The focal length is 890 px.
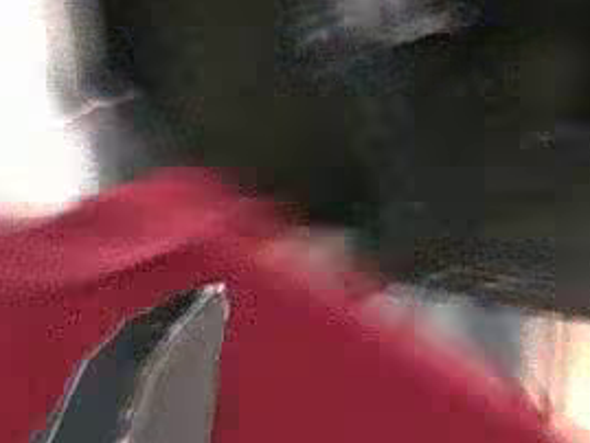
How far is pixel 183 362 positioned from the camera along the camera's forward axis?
0.097m

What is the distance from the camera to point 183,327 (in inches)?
3.91

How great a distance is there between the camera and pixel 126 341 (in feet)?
0.314

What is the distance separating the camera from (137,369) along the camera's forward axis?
9.1 centimetres

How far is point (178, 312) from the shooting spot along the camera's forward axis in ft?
0.337

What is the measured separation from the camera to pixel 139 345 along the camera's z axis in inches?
3.73
